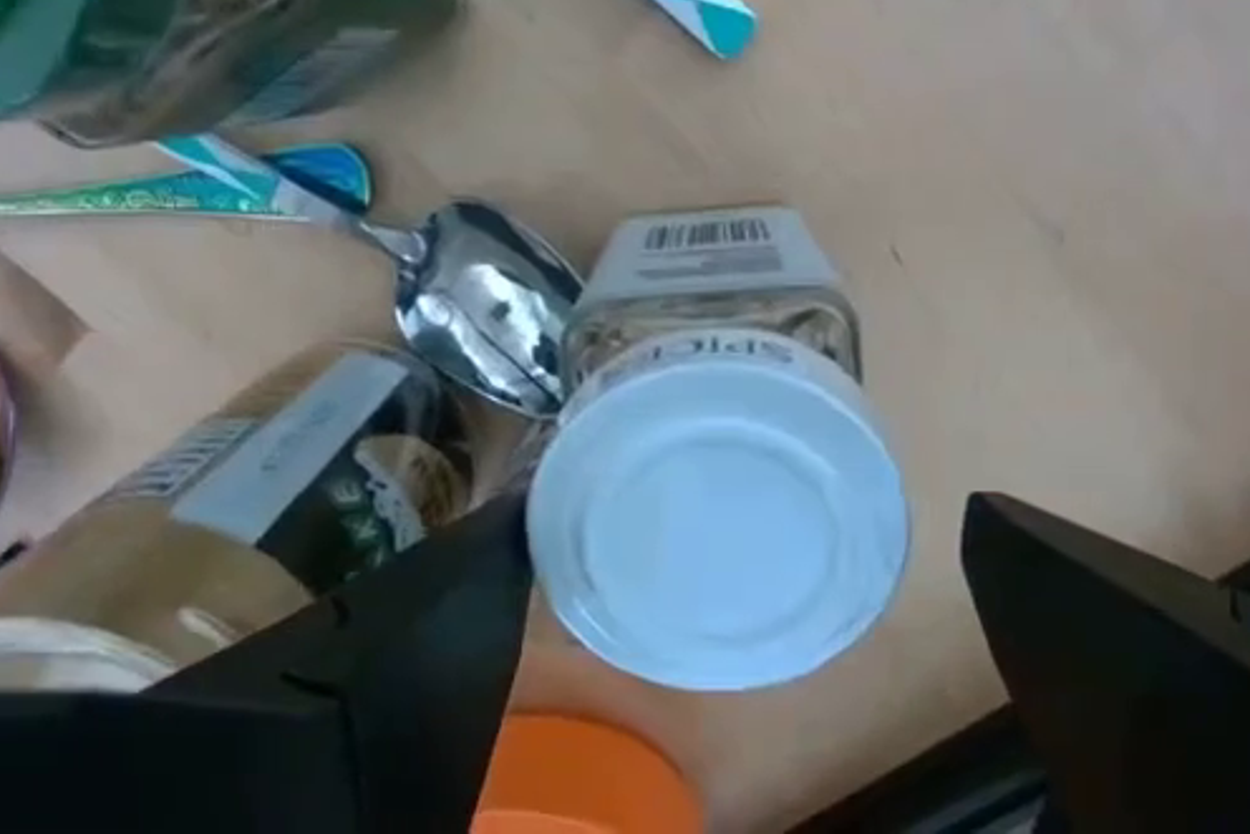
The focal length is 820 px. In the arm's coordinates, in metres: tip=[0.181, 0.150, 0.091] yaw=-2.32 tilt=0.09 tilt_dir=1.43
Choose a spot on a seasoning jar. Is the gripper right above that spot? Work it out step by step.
Seasoning jar: at (716, 492)
Going straight down, the gripper lands at: (745, 522)
Error right in the picture ≈ -0.004 m
Error up in the picture ≈ 0.013 m
Picture right, in the arm's axes = (cos(yaw), sin(yaw)) = (cos(-2.32), sin(-2.32)) = (-0.681, -0.732)
Picture up, in the arm's axes = (-sin(yaw), cos(yaw)) = (0.732, -0.681)
Move = error right × picture right + error up × picture up = -0.004 × (-0.681, -0.732) + 0.013 × (0.732, -0.681) = (0.012, -0.006) m
New position = tip + move = (0.181, 0.150) + (0.012, -0.006) = (0.193, 0.144) m
Distance to move = √(0.012² + (-0.006)²) = 0.013 m
Lined up (within 0.02 m)? 0.013 < 0.02, so yes
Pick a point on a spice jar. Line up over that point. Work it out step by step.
Spice jar: at (306, 482)
Going straight down, the gripper lands at: (745, 522)
Error right in the picture ≈ -0.075 m
Error up in the picture ≈ -0.011 m, after correcting for the viewing angle (in raw pixels, the point is above the landing spot)
Picture right, in the arm's axes = (cos(yaw), sin(yaw)) = (cos(-2.32), sin(-2.32)) = (-0.681, -0.732)
Picture up, in the arm's axes = (-sin(yaw), cos(yaw)) = (0.732, -0.681)
Move = error right × picture right + error up × picture up = -0.075 × (-0.681, -0.732) + (-0.011) × (0.732, -0.681) = (0.043, 0.062) m
New position = tip + move = (0.181, 0.150) + (0.043, 0.062) = (0.224, 0.212) m
Distance to move = √(0.043² + 0.062²) = 0.075 m
Lined up to begin with (within 0.02 m)? 0.075 ≥ 0.02, so no
